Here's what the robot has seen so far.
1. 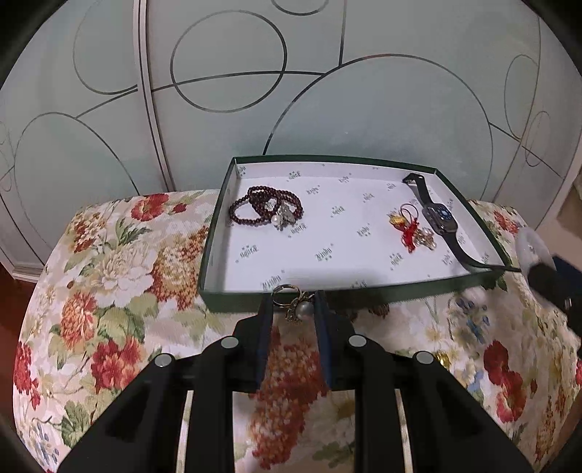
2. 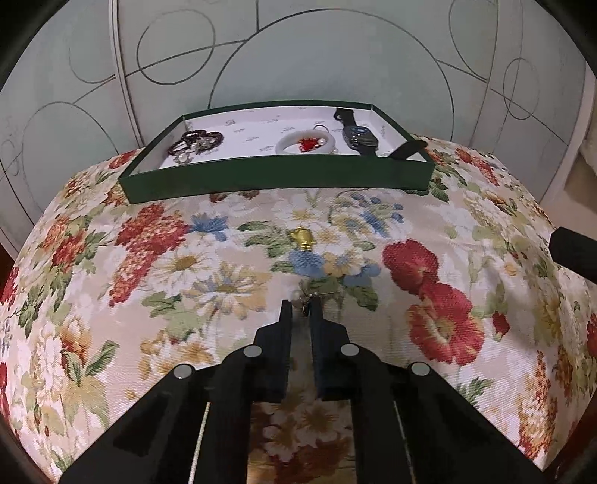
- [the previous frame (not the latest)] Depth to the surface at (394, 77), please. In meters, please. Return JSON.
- {"value_m": 0.21}
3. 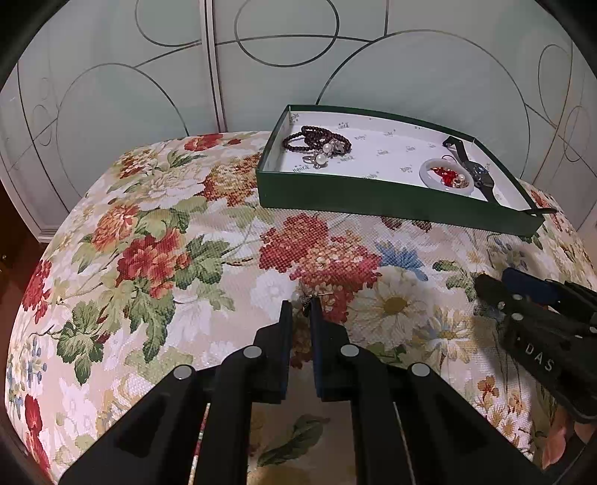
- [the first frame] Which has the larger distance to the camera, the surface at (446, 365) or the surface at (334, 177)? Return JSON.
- {"value": "surface at (334, 177)"}
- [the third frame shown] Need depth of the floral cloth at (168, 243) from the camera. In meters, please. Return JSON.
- {"value_m": 0.16}
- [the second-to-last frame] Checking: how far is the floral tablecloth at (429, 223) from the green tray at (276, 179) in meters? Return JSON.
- {"value_m": 0.14}
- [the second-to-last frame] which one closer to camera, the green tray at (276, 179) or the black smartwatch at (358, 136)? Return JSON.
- {"value": "green tray"}
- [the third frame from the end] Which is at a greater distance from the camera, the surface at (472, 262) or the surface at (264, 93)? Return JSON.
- {"value": "surface at (264, 93)"}
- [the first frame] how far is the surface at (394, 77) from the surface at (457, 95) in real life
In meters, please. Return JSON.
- {"value_m": 0.12}
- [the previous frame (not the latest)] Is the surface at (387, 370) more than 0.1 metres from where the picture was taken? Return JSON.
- {"value": false}
